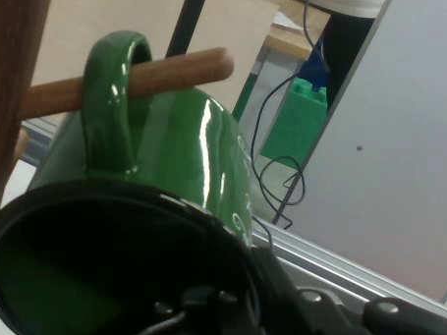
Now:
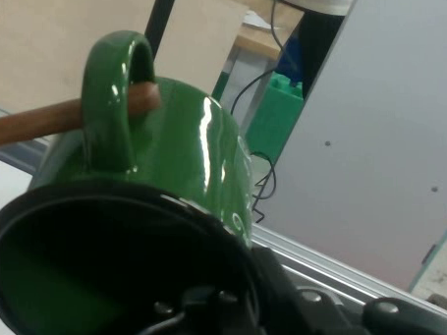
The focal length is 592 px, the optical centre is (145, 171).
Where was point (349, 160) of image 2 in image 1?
[381, 166]
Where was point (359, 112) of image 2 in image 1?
[392, 116]
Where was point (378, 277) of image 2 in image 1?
[410, 288]
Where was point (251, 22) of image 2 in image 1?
[281, 22]
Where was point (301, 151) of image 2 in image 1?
[330, 156]
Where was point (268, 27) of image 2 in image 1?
[298, 28]
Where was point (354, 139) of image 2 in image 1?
[387, 144]
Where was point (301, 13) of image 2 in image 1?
[327, 15]
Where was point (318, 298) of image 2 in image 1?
on the gripper
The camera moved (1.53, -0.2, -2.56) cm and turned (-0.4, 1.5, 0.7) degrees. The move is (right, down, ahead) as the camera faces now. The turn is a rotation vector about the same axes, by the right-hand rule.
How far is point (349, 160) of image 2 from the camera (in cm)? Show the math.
In image 1: (381, 166)
Lens distortion: small
With the camera's turn undone = (381, 166) rotated by (0.4, -1.5, -0.7) degrees = (363, 159)
Shift in x = 363 − 349 = 14 px
Pixels from centre = 363 − 145 = 218 px
Depth = (focal length × move right − pixels from centre × move ahead) / shift = (592 × 1.53 − 218 × (-2.56)) / 14 = (905.76 − (-558.08)) / 14 = 1463.84 / 14 = 104.6 cm
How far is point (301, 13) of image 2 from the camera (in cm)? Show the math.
In image 1: (327, 15)
Lens distortion: small
With the camera's turn undone = (327, 15) rotated by (0.4, -1.5, -0.7) degrees = (309, 10)
Shift in x = 309 − 301 = 8 px, too small to triangulate
Estimated depth ≈ 153.3 cm
